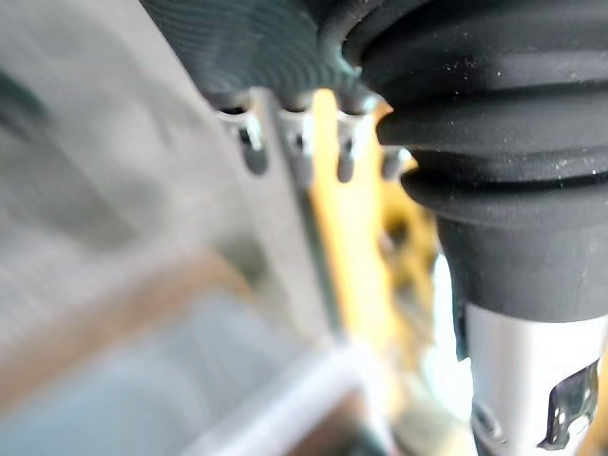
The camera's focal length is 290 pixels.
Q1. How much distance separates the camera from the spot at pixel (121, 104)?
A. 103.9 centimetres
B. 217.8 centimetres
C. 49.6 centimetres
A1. C

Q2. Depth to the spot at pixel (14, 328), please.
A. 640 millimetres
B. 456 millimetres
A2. B

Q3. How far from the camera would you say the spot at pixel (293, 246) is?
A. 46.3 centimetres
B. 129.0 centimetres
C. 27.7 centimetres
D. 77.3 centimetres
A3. D

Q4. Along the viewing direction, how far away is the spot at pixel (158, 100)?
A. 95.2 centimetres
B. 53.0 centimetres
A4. B

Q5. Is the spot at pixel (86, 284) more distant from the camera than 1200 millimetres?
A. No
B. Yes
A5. A

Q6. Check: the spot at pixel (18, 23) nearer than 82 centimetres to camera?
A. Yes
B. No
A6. A

